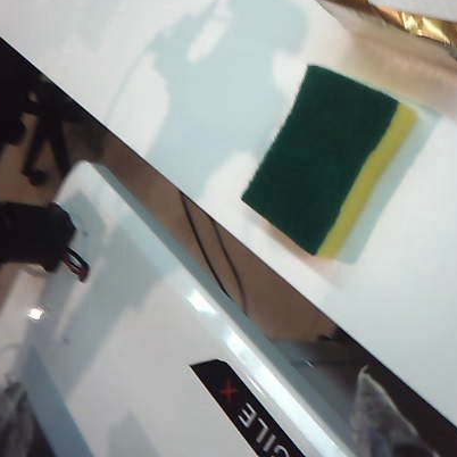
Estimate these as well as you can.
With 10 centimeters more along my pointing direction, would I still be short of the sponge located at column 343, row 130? yep
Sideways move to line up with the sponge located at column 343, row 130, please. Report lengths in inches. right by 2.5
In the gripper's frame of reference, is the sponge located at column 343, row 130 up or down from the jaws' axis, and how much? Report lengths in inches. down by 2.0
